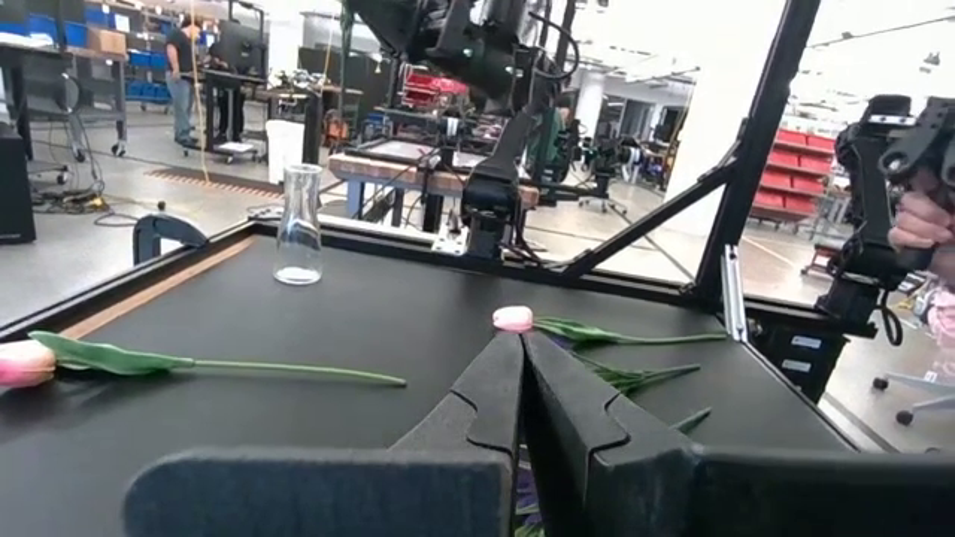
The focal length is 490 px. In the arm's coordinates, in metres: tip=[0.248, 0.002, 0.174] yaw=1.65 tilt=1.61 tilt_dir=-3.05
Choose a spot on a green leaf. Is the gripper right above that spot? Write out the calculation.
Green leaf: pixel (81, 355)
Spot straight below the gripper: below the picture
Error right in the picture ≈ -0.296 m
Error up in the picture ≈ 0.229 m
Picture right, in the arm's axes = (cos(yaw), sin(yaw)) = (cos(1.65), sin(1.65)) = (-0.079, 0.997)
Picture up, in the arm's axes = (-sin(yaw), cos(yaw)) = (-0.997, -0.079)
Move = error right * picture right + error up * picture up = -0.296 * (-0.079, 0.997) + 0.229 * (-0.997, -0.079) = (-0.205, -0.313) m
Goal = tip + move = (0.248, 0.002) + (-0.205, -0.313) = (0.043, -0.311) m
Length of the move = sqrt((-0.205)^2 + (-0.313)^2) = 0.374 m
Lined up (within 0.02 m)? 0.374 >= 0.02, so no
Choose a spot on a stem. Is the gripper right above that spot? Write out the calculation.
Stem: pixel (336, 372)
Spot straight below the gripper: below the picture
Error right in the picture ≈ -0.115 m
Error up in the picture ≈ 0.289 m
Picture right, in the arm's axes = (cos(yaw), sin(yaw)) = (cos(1.65), sin(1.65)) = (-0.079, 0.997)
Picture up, in the arm's axes = (-sin(yaw), cos(yaw)) = (-0.997, -0.079)
Move = error right * picture right + error up * picture up = -0.115 * (-0.079, 0.997) + 0.289 * (-0.997, -0.079) = (-0.279, -0.137) m
Goal = tip + move = (0.248, 0.002) + (-0.279, -0.137) = (-0.031, -0.135) m
Length of the move = sqrt((-0.279)^2 + (-0.137)^2) = 0.311 m
Lined up (within 0.02 m)? 0.311 >= 0.02, so no
